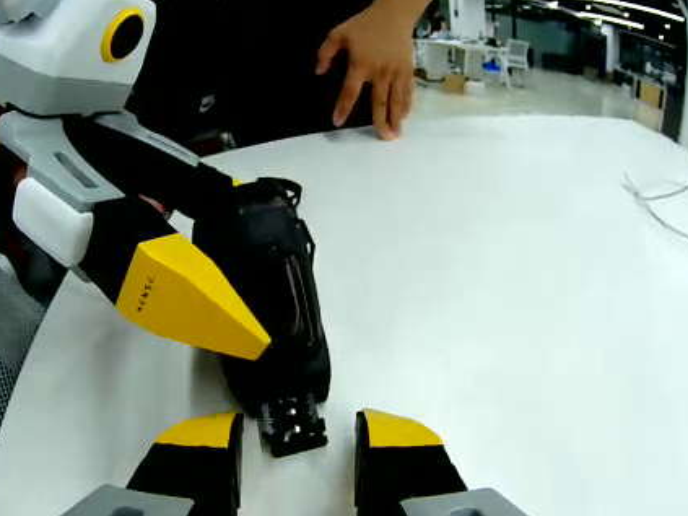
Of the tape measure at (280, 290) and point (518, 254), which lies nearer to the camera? tape measure at (280, 290)
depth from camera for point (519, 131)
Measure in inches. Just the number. 17.1
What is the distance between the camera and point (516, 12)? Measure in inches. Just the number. 153.9
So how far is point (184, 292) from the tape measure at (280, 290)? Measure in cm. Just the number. 4.4
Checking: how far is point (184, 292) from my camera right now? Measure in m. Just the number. 0.089
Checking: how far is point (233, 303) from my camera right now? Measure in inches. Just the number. 3.9
